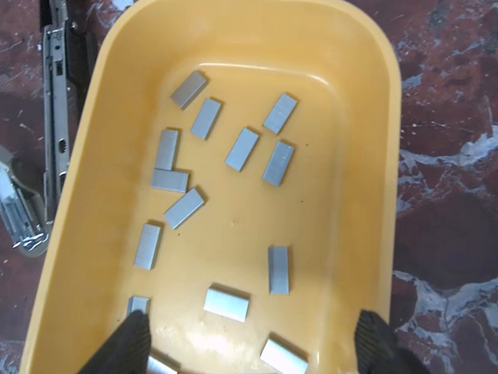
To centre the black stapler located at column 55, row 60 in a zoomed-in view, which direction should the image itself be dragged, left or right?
right
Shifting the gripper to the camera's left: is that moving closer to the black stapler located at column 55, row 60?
yes
